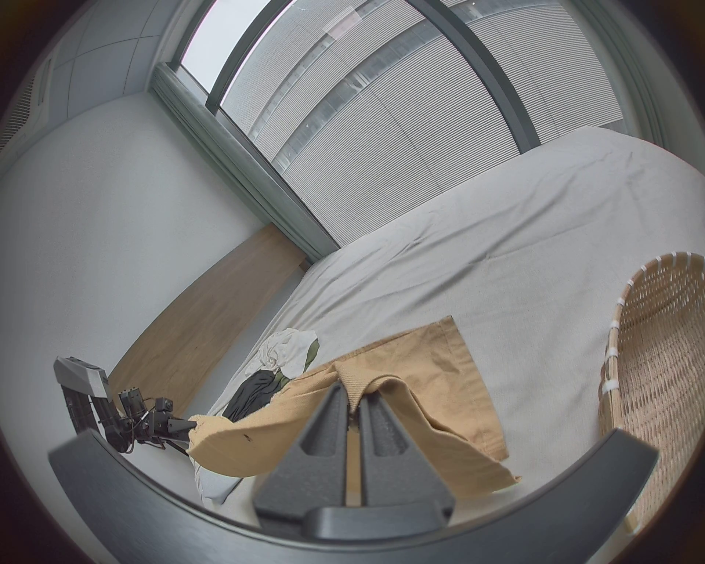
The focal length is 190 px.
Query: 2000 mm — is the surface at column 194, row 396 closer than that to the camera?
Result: yes
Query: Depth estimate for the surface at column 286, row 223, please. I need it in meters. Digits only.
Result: 1.314
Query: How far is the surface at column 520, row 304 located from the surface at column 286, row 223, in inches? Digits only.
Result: 54.8
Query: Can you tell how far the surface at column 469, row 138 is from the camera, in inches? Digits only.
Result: 29.1
